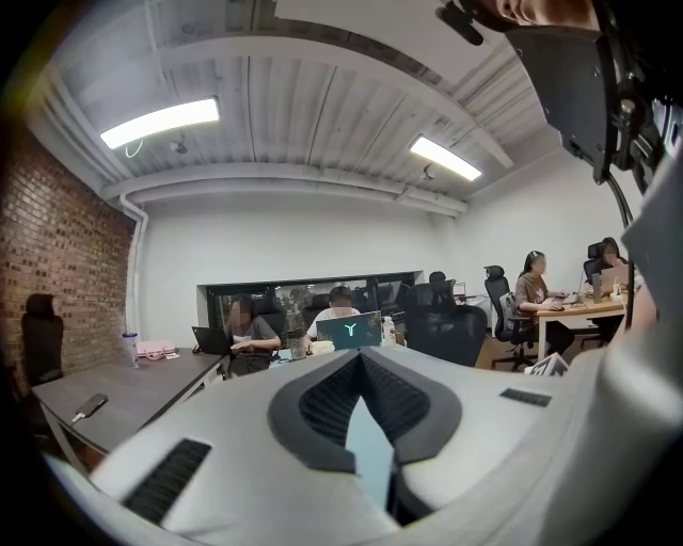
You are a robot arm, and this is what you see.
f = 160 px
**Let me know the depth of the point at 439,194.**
208.7 cm

